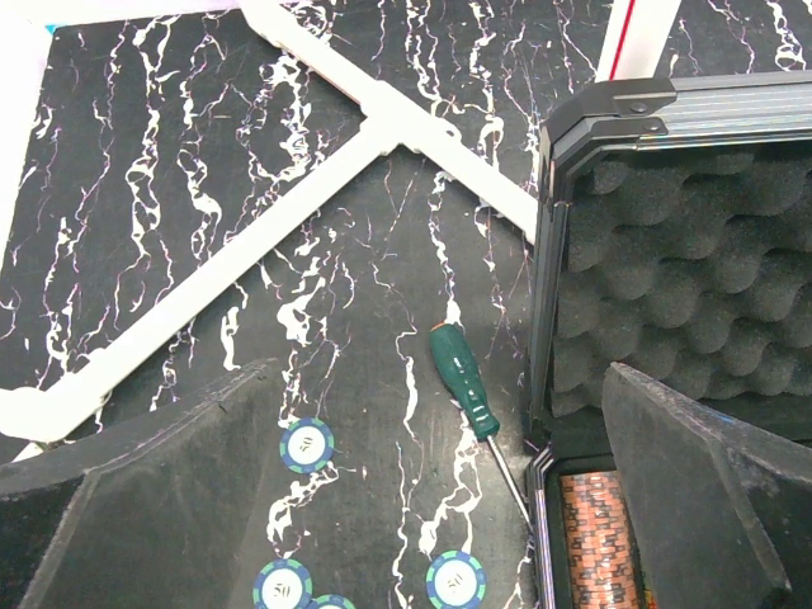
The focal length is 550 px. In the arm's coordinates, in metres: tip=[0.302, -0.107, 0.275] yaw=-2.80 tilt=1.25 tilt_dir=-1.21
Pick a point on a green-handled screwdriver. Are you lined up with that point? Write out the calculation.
Green-handled screwdriver: pixel (463, 379)
Spot straight below the gripper: (458, 468)
Gap right in the image ≈ 0.005 m
Gap up in the image ≈ 0.060 m
Image right, in the arm's axes = (cos(yaw), sin(yaw)) = (cos(-2.80), sin(-2.80)) = (-0.942, -0.335)
Image up, in the arm's axes = (-sin(yaw), cos(yaw)) = (0.335, -0.942)
Move = gap right × image right + gap up × image up = 0.005 × (-0.942, -0.335) + 0.060 × (0.335, -0.942) = (0.015, -0.058) m
Target = tip + move = (0.302, -0.107) + (0.015, -0.058) = (0.317, -0.165) m
Length of the move = √(0.015² + (-0.058)²) = 0.060 m
Lined up (within 0.02 m)? 0.060 ≥ 0.02, so no
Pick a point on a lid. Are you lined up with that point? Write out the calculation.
Lid: pixel (758, 267)
Spot straight below the gripper: (458, 468)
Gap right in the image ≈ 0.144 m
Gap up in the image ≈ 0.075 m
Image right, in the arm's axes = (cos(yaw), sin(yaw)) = (cos(-2.80), sin(-2.80)) = (-0.942, -0.335)
Image up, in the arm's axes = (-sin(yaw), cos(yaw)) = (0.335, -0.942)
Move = gap right × image right + gap up × image up = 0.144 × (-0.942, -0.335) + 0.075 × (0.335, -0.942) = (-0.111, -0.119) m
Target = tip + move = (0.302, -0.107) + (-0.111, -0.119) = (0.191, -0.226) m
Length of the move = √((-0.111)² + (-0.119)²) = 0.163 m
Lined up (within 0.02 m)? 0.163 ≥ 0.02, so no
